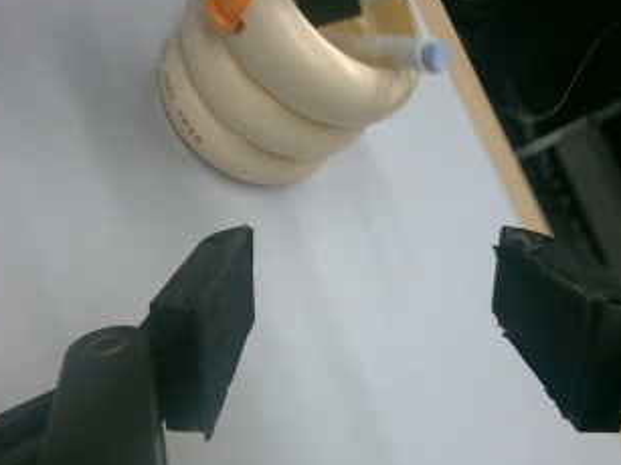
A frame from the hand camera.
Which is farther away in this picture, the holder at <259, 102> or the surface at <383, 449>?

the surface at <383, 449>

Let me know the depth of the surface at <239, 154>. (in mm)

about 211 mm

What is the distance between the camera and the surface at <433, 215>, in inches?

about 12.8 in

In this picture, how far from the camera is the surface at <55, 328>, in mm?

about 172 mm

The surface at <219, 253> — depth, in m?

about 0.086 m

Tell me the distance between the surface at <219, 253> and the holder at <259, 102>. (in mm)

about 112 mm

